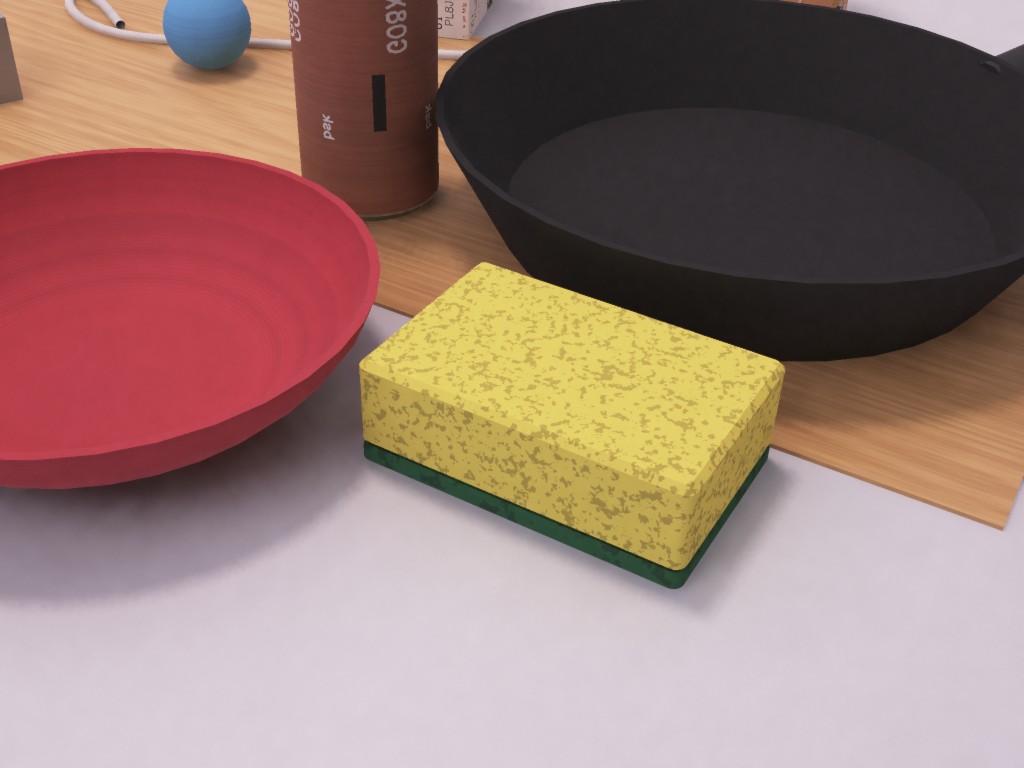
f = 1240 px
Depth-wise, the pan located at x=750, y=168 exceeds the sponge located at x=573, y=418 by 18.4 cm.
Along the camera's viewing axis, the point at x=844, y=169 is 50.9 cm out.
Between the point at x=167, y=458 and the point at x=574, y=176, the one more in the foreground is the point at x=167, y=458.
From the look of it, the point at x=723, y=344 is 35.3 cm from the camera.
Of the pair the point at x=653, y=725 and the point at x=938, y=44, the one farther out is the point at x=938, y=44.
The point at x=981, y=159 has a depth from the camera of 49.4 cm.
